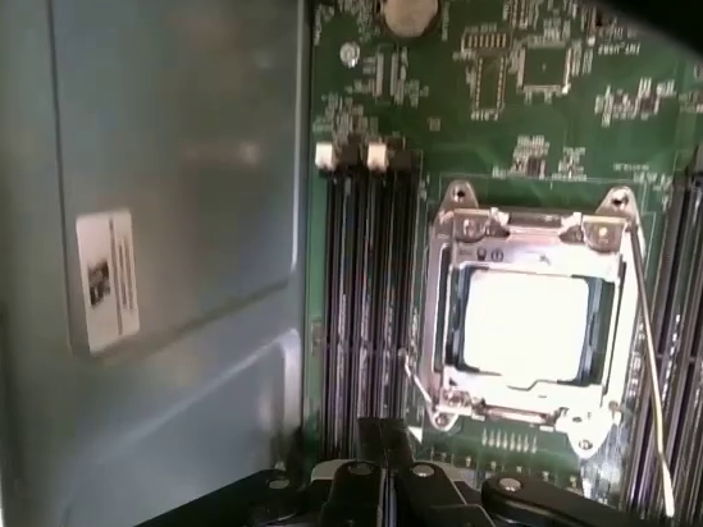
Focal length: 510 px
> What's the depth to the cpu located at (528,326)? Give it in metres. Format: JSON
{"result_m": 0.188}
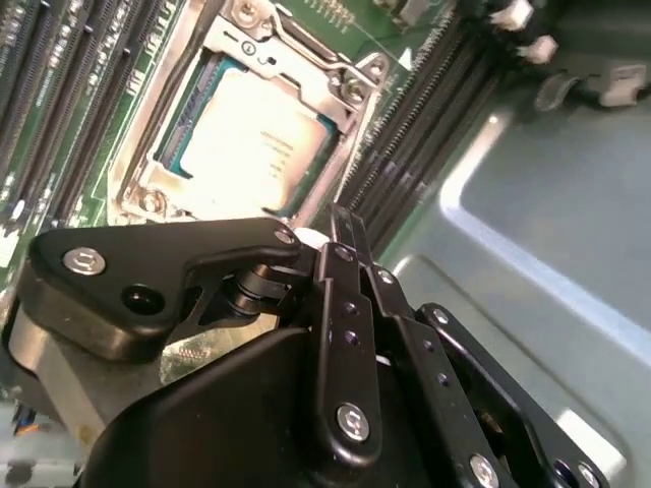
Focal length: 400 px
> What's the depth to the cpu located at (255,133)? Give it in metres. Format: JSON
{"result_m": 0.139}
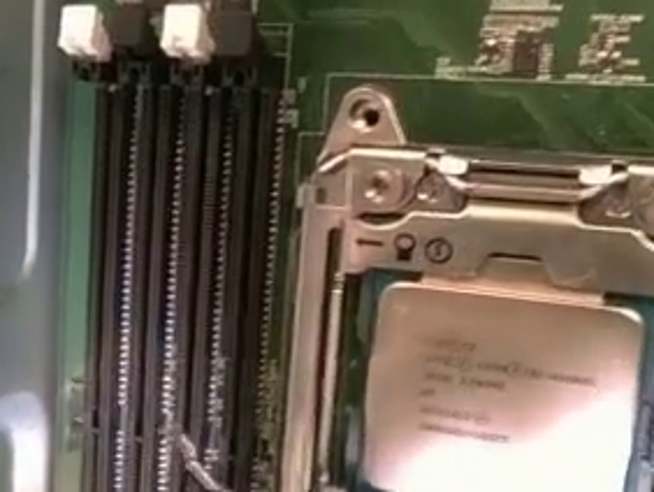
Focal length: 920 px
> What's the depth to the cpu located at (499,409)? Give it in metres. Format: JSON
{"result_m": 0.158}
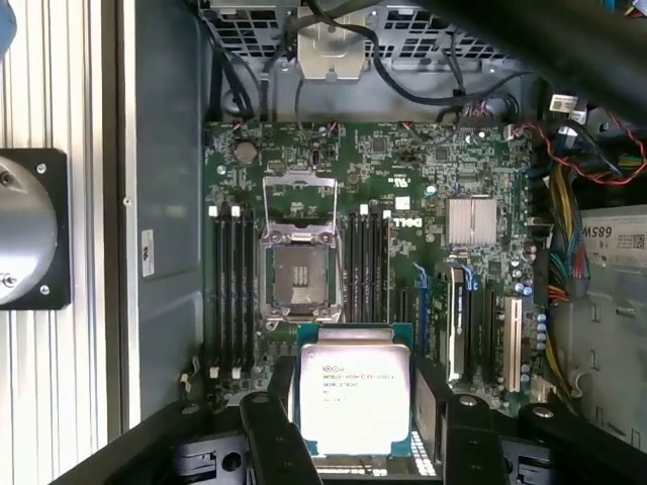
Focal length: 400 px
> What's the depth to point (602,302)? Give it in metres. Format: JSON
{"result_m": 0.306}
